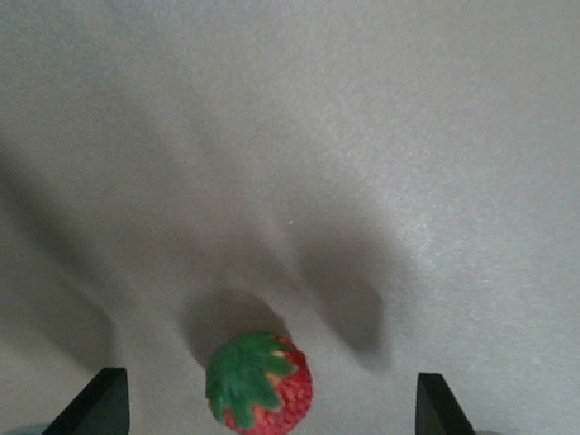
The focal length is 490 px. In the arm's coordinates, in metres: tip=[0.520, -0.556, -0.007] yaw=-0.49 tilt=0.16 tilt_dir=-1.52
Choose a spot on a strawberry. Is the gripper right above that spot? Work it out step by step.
Strawberry: at (258, 377)
Where the gripper would land: (273, 400)
Error right in the picture ≈ -0.004 m
Error up in the picture ≈ 0.020 m
Picture right, in the arm's axes = (cos(yaw), sin(yaw)) = (cos(-0.49), sin(-0.49)) = (0.882, -0.471)
Picture up, in the arm's axes = (-sin(yaw), cos(yaw)) = (0.471, 0.882)
Move = error right · picture right + error up · picture up = -0.004 · (0.882, -0.471) + 0.020 · (0.471, 0.882) = (0.006, 0.020) m
New position = tip + move = (0.520, -0.556) + (0.006, 0.020) = (0.526, -0.536) m
Distance to move = √(0.006² + 0.020²) = 0.021 m
Lined up (within 0.02 m)? 0.021 ≥ 0.02, so no
